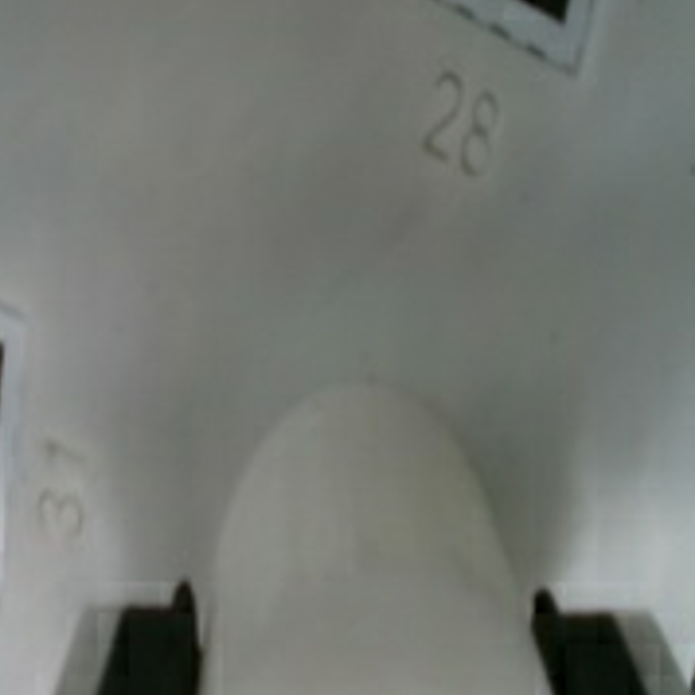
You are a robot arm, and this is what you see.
The distance from the surface at x=599, y=400 to the surface at x=353, y=130 is 5 cm.
The surface at x=622, y=458 lies at a distance from the surface at x=138, y=431 of about 8 cm.
In this image, the depth of the surface at x=138, y=431 is roughly 10 cm.
The distance between the lens and the surface at x=353, y=130 is 9 cm.
Relative to the camera, the surface at x=599, y=400 sits at a depth of 10 cm.
The surface at x=603, y=388 is at a depth of 10 cm.
